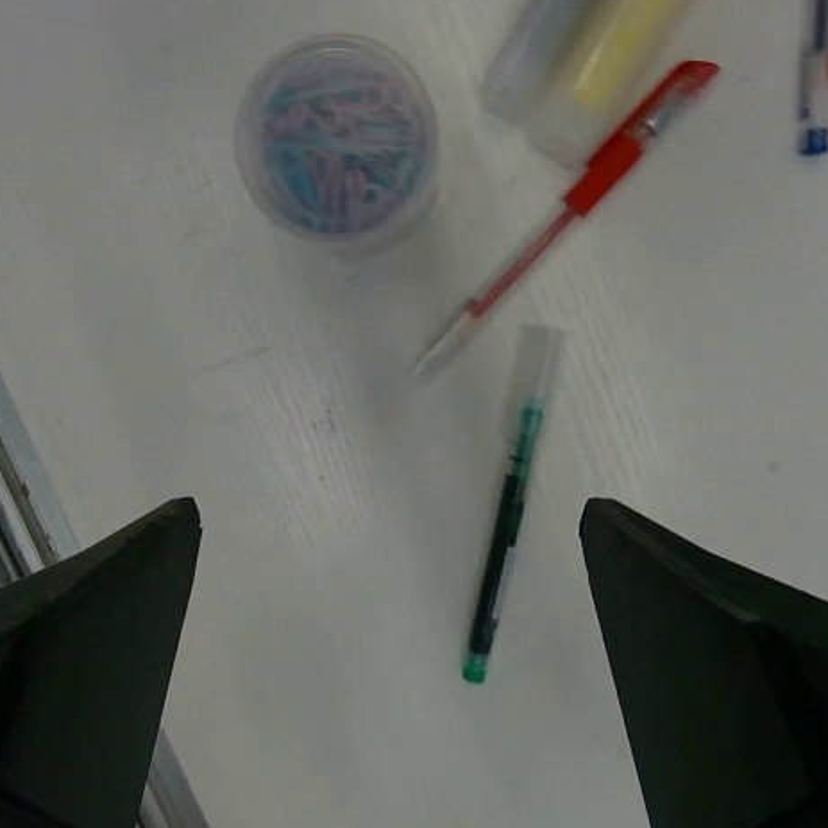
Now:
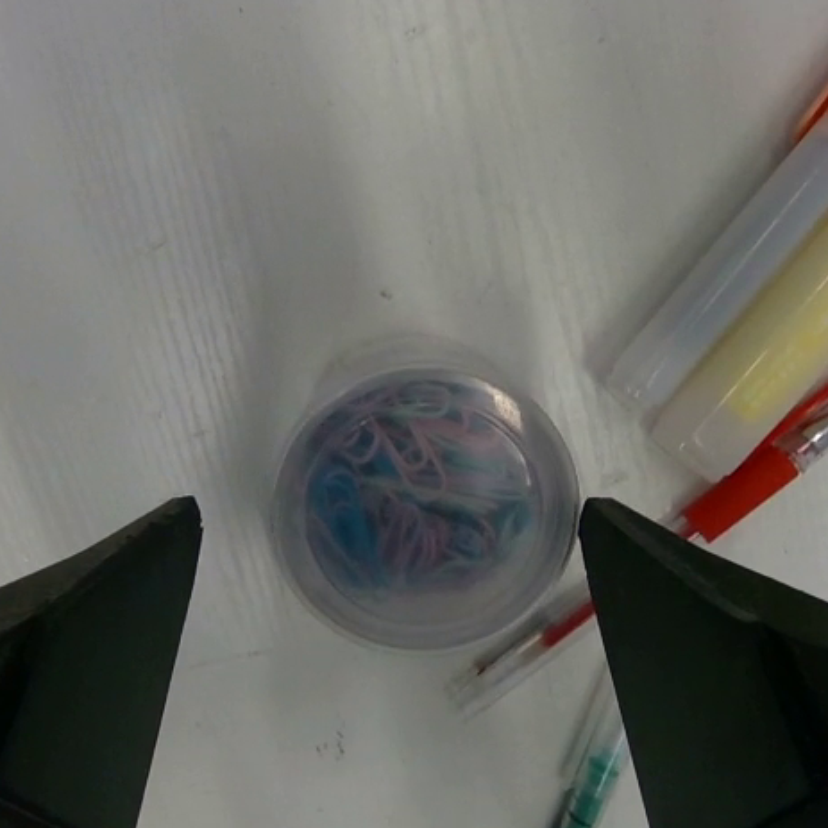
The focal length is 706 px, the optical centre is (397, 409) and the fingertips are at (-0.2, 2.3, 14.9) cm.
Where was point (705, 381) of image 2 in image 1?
[560, 86]
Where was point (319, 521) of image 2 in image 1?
[279, 179]
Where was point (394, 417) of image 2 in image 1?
[318, 100]
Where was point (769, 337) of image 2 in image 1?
[600, 37]
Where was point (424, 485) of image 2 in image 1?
[344, 145]
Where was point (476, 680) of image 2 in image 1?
[426, 356]
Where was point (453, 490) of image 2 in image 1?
[363, 145]
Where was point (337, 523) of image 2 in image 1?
[290, 179]
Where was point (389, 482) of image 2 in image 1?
[320, 145]
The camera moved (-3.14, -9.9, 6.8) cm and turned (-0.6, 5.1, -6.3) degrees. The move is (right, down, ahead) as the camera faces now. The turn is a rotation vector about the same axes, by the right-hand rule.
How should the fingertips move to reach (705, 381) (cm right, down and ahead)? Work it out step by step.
Match in image 1: (560, 86)
Lens distortion: small
Corrected for the turn = (560, 86) rotated by (0.6, -5.1, 6.3) degrees = (530, 99)
Shift in y = 99 - 381 = -282 px
Pixels from centre = 99 - 409 = -310 px
Depth = (focal length × move down - pixels from centre × move ahead) / shift = (706 × (-9.9) - (-310) × 6.8) / (-282) = (-6989.4 - (-2108)) / (-282) = -4881.4 / (-282) = 17.3 cm
Right of the camera = (x - centre x) × depth / focal length = (705 - 397) × 17.3 / 706 = 7.5 cm
Down from the camera = (y - centre y) × depth / focal length = (381 - 409) × 17.3 / 706 = -0.7 cm
From the fingertips = (right, down, depth) - fingertips = (7.5, -0.7, 17.3) - (-0.2, 2.3, 14.9) = (7.7, -3.0, 2.4) cm
If I closed now, would that point be between the fingertips? no
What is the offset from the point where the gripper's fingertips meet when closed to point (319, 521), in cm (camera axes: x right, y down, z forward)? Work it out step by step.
Match in image 1: (279, 179)
Lens distortion: small
Corrected for the turn = (279, 179) rotated by (0.6, -5.1, 6.3) degrees = (240, 151)
Shift in y = 151 - 521 = -370 px
Pixels from centre = 151 - 409 = -258 px
Depth = (focal length × move down - pixels from centre × move ahead) / shift = (706 × (-9.9) - (-258) × 6.8) / (-370) = (-6989.4 - (-1754.4)) / (-370) = -5235 / (-370) = 14.1 cm
Right of the camera = (x - centre x) × depth / focal length = (319 - 397) × 14.1 / 706 = -1.6 cm
Down from the camera = (y - centre y) × depth / focal length = (521 - 409) × 14.1 / 706 = 2.2 cm
From the fingertips = (right, down, depth) - fingertips = (-1.6, 2.2, 14.1) - (-0.2, 2.3, 14.9) = (-1.4, -0.1, -0.8) cm
If I closed now, would that point be between the fingertips? yes
